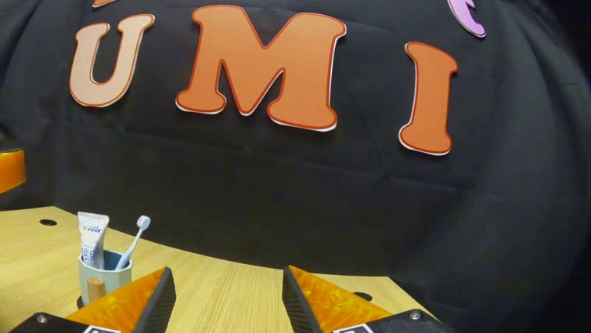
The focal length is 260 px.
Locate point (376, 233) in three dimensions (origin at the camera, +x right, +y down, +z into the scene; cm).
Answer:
(18.5, 16.1, 52.0)

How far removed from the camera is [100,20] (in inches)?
15.40

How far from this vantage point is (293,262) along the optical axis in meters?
0.52

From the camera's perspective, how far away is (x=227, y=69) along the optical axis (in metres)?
0.43

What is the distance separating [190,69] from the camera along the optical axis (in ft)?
1.43

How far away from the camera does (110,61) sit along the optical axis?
1.375 ft

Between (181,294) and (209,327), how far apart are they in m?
0.10

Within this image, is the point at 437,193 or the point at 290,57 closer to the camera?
the point at 290,57

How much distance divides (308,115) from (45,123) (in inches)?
28.49

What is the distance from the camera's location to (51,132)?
0.46 metres

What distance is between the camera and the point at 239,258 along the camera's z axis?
50.7 centimetres

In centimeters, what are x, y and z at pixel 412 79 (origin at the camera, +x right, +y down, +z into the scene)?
(26.4, -20.2, 46.9)

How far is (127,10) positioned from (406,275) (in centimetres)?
100.6

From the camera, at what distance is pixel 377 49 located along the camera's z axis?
0.46 m

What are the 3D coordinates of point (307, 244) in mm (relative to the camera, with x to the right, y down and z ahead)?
(32, 186, 513)

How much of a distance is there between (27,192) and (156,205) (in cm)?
48.1

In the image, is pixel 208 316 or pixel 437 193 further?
pixel 437 193

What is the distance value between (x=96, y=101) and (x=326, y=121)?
1.702ft

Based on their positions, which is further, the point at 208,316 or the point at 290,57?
the point at 290,57

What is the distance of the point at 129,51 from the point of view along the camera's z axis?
0.42 m

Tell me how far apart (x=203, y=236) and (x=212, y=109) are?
30.2 centimetres
